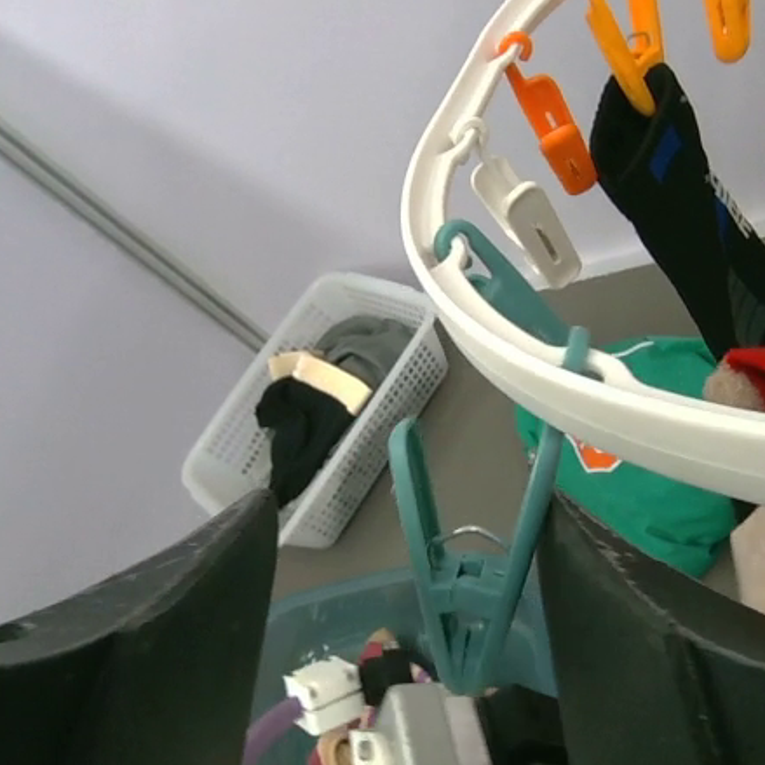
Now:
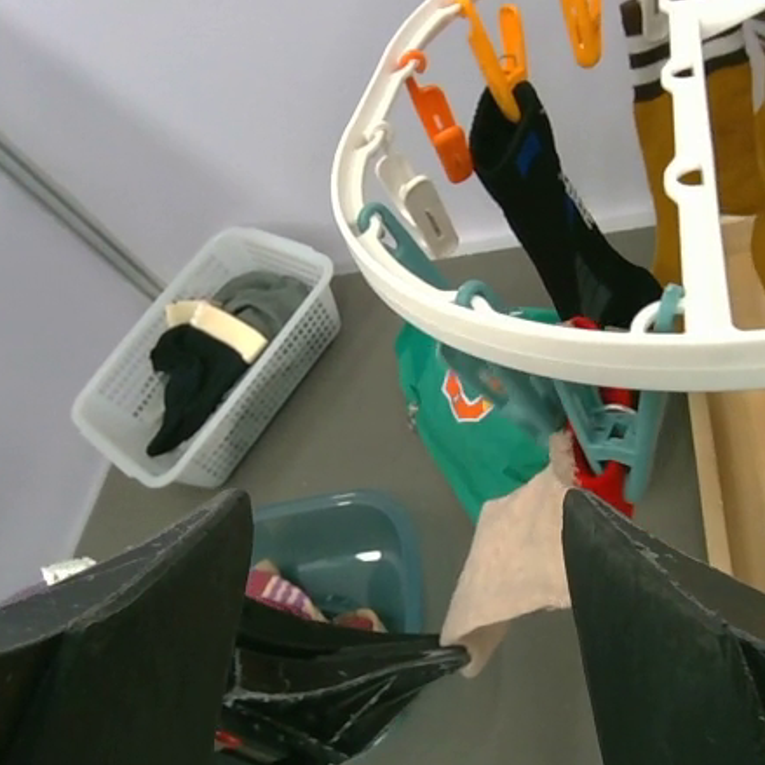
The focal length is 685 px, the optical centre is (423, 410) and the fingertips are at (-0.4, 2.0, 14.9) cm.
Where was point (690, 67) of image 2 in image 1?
out of view
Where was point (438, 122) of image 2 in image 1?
[550, 121]
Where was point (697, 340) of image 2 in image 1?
out of view
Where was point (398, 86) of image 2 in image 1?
[495, 76]
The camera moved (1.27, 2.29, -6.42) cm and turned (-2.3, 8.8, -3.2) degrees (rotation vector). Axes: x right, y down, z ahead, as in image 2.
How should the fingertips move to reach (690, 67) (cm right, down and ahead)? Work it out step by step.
In image 1: out of view, so can't triangulate
Depth: about 23.7 cm
Right of the camera: about 9.4 cm
Down from the camera: about -12.0 cm
Offset = (right, down, depth) - fingertips = (9.4, -12.0, 23.7) - (-0.4, 2.0, 14.9) = (9.8, -14.0, 8.8) cm
Between the fingers? no
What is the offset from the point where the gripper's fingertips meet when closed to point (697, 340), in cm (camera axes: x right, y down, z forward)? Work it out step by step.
In image 1: out of view, so can't triangulate
Depth: about 16.3 cm
Right of the camera = (x - centre x) * depth / focal length = (697 - 423) * 16.3 / 685 = 6.5 cm
Down from the camera = (y - centre y) * depth / focal length = (340 - 410) * 16.3 / 685 = -1.7 cm
Offset = (right, down, depth) - fingertips = (6.5, -1.7, 16.3) - (-0.4, 2.0, 14.9) = (6.9, -3.7, 1.4) cm
Between the fingers? no
